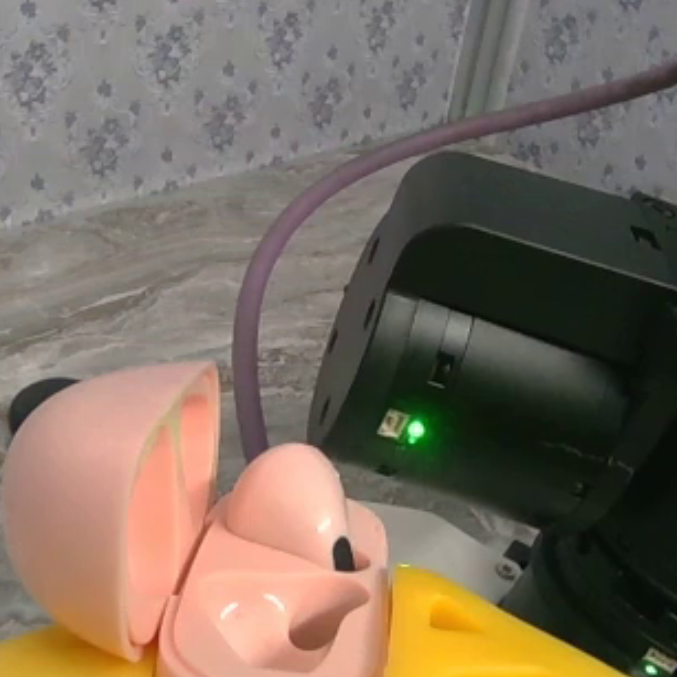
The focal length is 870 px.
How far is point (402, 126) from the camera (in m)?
0.881
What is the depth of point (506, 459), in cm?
17.0
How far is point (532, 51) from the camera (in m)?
0.869
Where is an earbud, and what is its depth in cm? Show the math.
Pixel: (285, 506)
Opposite edges: (240, 479), (348, 517)
Size in the image = sqrt((348 - 240)**2 + (517 - 479)**2) = 114 px
Physical size ~ 1.2 cm
Distance = focal length * physical size / size in the image = 870 * 1.2 / 114 = 9.2 cm
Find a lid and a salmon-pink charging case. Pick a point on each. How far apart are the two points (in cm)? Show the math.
Lid: at (109, 468), depth ~ 7.1 cm
Salmon-pink charging case: at (265, 633), depth ~ 7.8 cm
Offset in the image plane ~ 2.1 cm
Depth offset = 7.8 - 7.1 = 0.7 cm
Total distance = sqrt(offset in the image plane**2 + depth offset**2) = sqrt(2.1**2 + 0.7**2) = 2.2 cm
